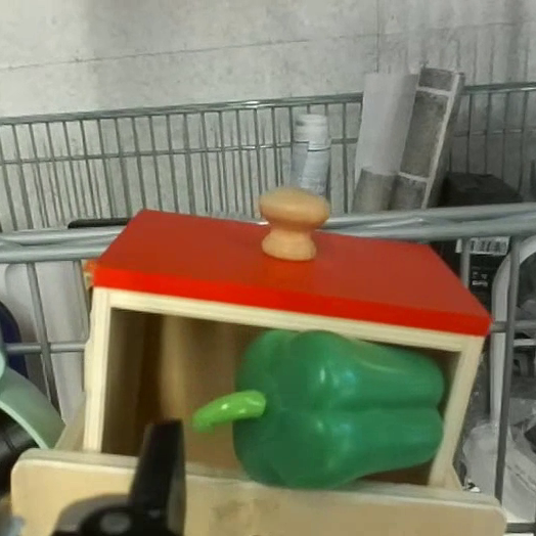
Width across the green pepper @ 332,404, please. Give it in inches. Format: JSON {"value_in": 1.6}
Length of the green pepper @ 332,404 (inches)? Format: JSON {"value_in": 2.7}
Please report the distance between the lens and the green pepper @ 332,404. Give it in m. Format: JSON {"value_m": 0.193}
